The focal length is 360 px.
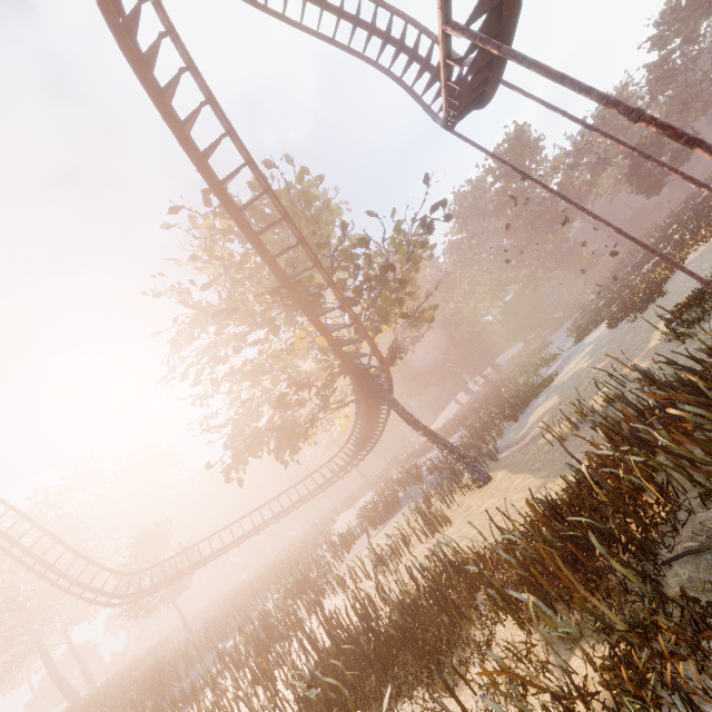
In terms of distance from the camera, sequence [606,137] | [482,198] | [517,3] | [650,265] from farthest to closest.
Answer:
[482,198] → [650,265] → [606,137] → [517,3]

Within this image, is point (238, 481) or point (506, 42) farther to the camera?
point (238, 481)

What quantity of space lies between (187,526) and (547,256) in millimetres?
88342

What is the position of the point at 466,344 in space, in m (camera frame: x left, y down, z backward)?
(-21.90, -2.31, -70.44)

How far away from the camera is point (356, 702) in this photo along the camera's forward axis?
7770 millimetres

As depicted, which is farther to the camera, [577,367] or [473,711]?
[577,367]

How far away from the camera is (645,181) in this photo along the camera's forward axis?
40.6 meters

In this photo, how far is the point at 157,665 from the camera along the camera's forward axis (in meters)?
26.7

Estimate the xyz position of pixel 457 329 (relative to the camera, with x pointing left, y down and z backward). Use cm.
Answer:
(-1683, -432, -5888)

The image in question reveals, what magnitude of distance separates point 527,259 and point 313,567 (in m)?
76.5

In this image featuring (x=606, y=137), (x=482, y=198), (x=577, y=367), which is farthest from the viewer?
(x=482, y=198)

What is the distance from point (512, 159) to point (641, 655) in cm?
6560

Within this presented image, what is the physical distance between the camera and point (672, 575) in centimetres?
503

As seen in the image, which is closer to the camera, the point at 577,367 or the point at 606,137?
the point at 606,137

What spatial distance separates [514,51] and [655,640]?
8.94 m

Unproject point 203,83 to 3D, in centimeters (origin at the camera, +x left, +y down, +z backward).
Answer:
(431, -766, -1003)

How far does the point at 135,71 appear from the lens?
10.0m

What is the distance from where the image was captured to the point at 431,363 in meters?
56.8

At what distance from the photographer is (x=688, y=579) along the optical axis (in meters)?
4.93

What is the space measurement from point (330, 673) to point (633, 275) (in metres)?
37.0

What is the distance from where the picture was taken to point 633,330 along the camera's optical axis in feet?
57.8

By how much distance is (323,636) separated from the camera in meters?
12.8

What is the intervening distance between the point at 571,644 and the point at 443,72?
11.7 metres
